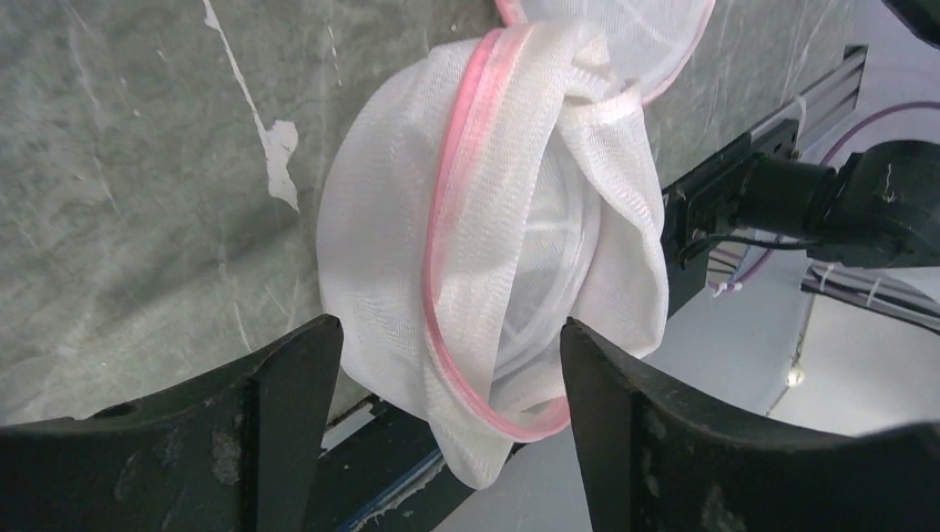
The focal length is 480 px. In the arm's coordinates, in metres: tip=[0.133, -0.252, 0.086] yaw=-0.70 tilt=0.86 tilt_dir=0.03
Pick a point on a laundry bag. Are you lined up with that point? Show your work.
Laundry bag: at (491, 221)
Where the gripper would land if lowered vertically: (417, 306)
Offset right in the image ≈ 0.029 m
Offset up in the image ≈ 0.026 m
Image right, in the arm's axes = (cos(yaw), sin(yaw)) = (cos(-0.70), sin(-0.70)) = (0.765, -0.644)
Image up, in the arm's axes = (-sin(yaw), cos(yaw)) = (0.644, 0.765)
Move = offset right · image right + offset up · image up = 0.029 · (0.765, -0.644) + 0.026 · (0.644, 0.765) = (0.039, 0.001) m
New position = tip + move = (0.133, -0.252) + (0.039, 0.001) = (0.172, -0.251) m
Distance to move = √(0.039² + 0.001²) = 0.039 m
Lined up (within 0.02 m)? 0.039 ≥ 0.02, so no
